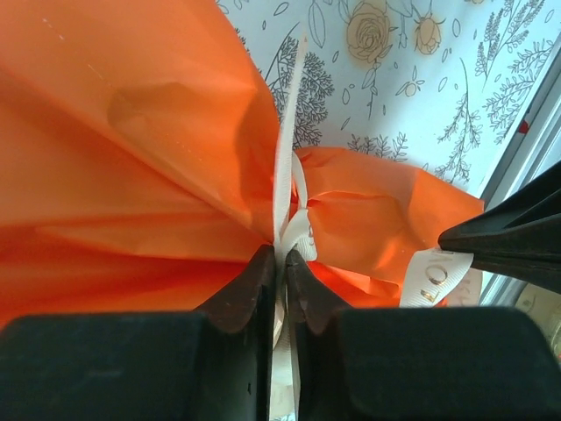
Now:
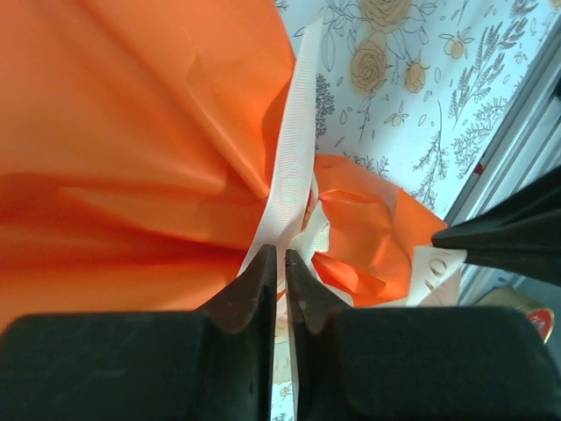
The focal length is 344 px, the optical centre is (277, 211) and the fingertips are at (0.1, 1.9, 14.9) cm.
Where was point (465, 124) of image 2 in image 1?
[498, 80]
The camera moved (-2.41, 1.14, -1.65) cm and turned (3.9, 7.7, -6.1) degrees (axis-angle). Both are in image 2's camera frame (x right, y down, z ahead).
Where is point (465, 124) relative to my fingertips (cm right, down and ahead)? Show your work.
In image 1: (498, 80)
Lens distortion: small
Without the rotation = (498, 80) rotated by (-3.9, -7.7, 6.1) degrees = (444, 134)
Disparity in x = 444 - 465 = -21 px
Pixels from centre = 444 - 277 = 167 px
Depth = (focal length * move right - pixels from centre * move ahead) / disparity = (344 * (-2.41) - 167 * (-1.65)) / (-21) = (-829.04 - (-275.55)) / (-21) = -553.49 / (-21) = 26.4 cm
Right of the camera = (x - centre x) * depth / focal length = (465 - 277) * 26.4 / 344 = 14.4 cm
Down from the camera = (y - centre y) * depth / focal length = (124 - 211) * 26.4 / 344 = -6.7 cm
Offset = (right, down, depth) - fingertips = (14.4, -6.7, 26.4) - (0.1, 1.9, 14.9) = (14.3, -8.6, 11.5) cm
Between the fingers? no
